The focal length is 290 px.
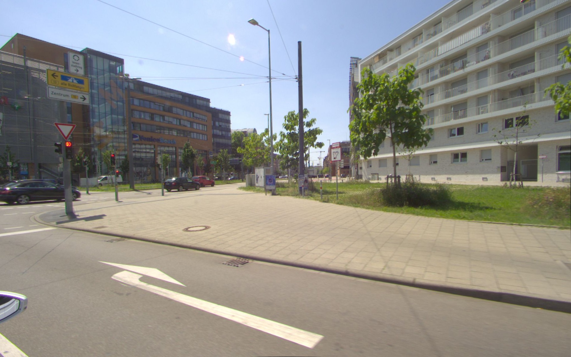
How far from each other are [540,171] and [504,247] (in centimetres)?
3012

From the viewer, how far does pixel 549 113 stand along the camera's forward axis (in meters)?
26.8

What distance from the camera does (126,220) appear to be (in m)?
10.3

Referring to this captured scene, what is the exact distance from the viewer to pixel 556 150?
2674 cm

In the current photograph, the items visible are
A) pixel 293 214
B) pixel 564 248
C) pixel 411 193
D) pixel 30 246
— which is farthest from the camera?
pixel 411 193

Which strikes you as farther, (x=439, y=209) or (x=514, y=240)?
(x=439, y=209)

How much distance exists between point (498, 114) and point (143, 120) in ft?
258

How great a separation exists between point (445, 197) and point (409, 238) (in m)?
7.00

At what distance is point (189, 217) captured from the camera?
33.9 feet

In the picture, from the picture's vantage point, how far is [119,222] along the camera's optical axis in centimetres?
977

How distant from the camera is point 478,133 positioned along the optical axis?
1317 inches

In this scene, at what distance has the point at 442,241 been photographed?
20.2 ft

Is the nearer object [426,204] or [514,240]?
[514,240]

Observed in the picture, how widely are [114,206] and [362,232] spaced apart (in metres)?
13.3

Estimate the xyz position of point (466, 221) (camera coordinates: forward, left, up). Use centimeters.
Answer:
(808, -501, -100)

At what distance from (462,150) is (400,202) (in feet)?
98.2

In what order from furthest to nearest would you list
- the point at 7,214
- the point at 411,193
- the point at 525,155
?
the point at 525,155, the point at 7,214, the point at 411,193

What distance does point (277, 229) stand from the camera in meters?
7.86

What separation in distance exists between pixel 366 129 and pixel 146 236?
10309 millimetres

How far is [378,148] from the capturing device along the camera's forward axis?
474 inches

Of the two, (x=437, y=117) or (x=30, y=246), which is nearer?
(x=30, y=246)

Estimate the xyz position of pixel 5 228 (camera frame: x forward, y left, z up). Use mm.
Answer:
(9463, 9098, -1389)

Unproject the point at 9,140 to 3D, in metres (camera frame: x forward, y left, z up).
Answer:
(52.35, 49.48, 7.55)
